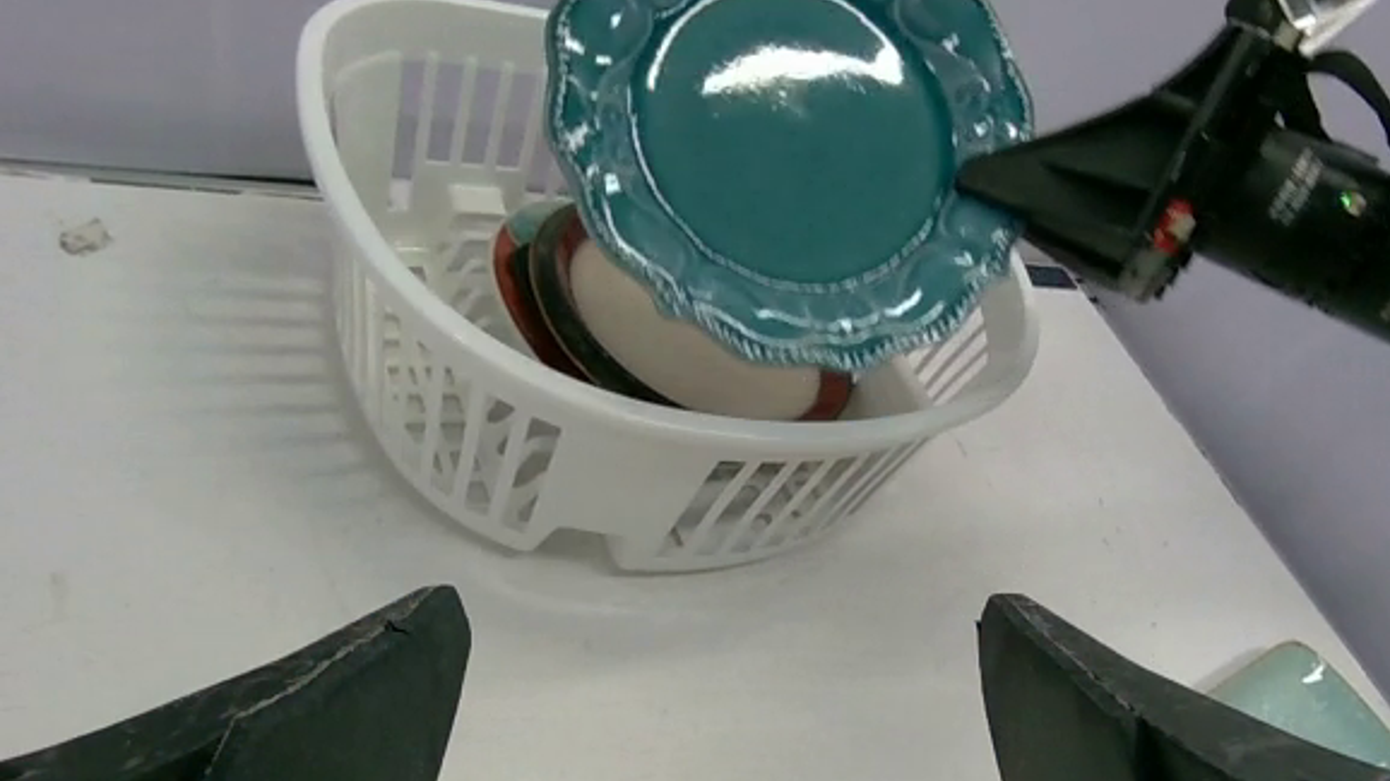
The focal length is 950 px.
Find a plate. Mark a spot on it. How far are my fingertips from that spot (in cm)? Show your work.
Where the fingertips would meet: at (717, 612), depth: about 14.9 cm
Plate: at (777, 90), depth: about 38.9 cm
Ahead = object depth - fingertip depth = 38.9 - 14.9 = 24.0 cm
Right of the fingertips: about 1.6 cm
Down from the fingertips: about -18.9 cm
Distance = sqrt(ahead^2 + right^2 + down^2) = sqrt(24.0^2 + 1.6^2 + (-18.9)^2) = 30.6 cm
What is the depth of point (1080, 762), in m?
0.103
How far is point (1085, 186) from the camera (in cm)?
37.7
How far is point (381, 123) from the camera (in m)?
0.536
